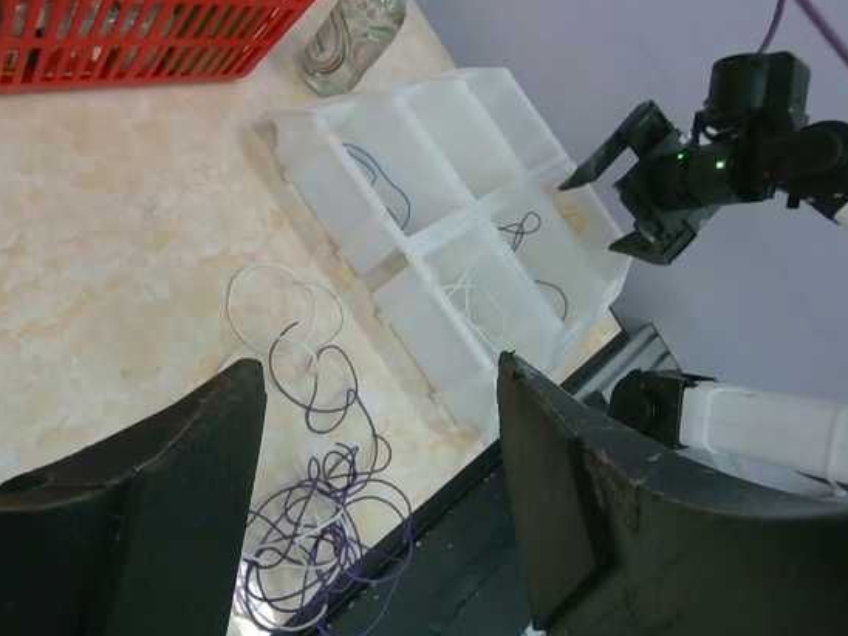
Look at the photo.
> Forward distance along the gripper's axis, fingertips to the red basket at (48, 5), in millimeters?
About 302 mm along the axis.
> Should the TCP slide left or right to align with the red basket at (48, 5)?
Left.
